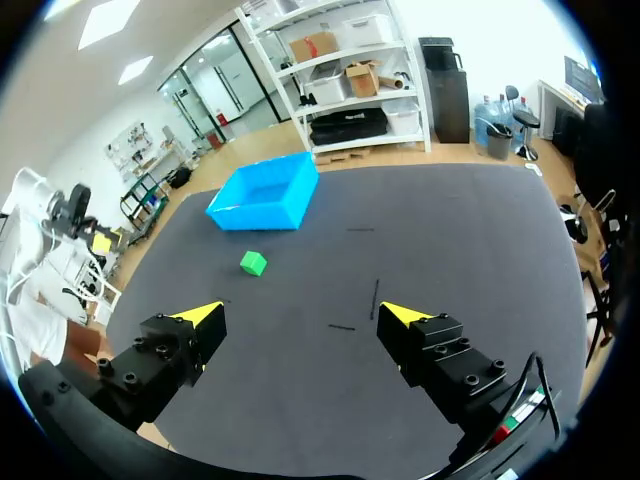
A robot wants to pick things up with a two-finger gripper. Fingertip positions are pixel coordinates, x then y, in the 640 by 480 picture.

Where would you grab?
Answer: [[253, 283], [265, 251]]

